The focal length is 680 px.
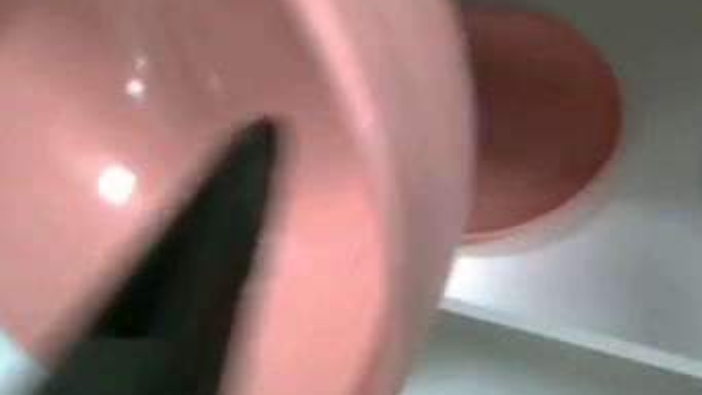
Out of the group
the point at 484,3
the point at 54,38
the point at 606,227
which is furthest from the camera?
the point at 484,3

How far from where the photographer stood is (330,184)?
0.549 ft

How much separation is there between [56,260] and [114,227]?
14 millimetres

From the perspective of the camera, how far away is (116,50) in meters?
0.166

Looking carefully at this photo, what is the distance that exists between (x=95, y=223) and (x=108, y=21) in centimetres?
4.8

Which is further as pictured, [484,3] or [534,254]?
[484,3]

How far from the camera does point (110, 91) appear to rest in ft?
0.554

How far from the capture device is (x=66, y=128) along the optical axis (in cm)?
17.0

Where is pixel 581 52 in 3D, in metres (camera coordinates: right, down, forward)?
(0.122, -0.076, 0.337)

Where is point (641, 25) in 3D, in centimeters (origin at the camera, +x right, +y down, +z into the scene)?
(16.7, -9.9, 36.2)

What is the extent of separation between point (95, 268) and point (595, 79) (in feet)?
0.821

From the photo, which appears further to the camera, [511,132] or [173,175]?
[511,132]

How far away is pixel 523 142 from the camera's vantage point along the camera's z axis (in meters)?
0.321

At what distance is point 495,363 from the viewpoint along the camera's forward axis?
0.558 m

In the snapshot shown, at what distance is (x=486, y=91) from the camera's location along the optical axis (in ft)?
1.127

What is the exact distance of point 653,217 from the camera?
0.980ft

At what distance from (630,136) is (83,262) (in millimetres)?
259

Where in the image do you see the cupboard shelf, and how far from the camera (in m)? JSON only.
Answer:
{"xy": [626, 305], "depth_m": 0.282}
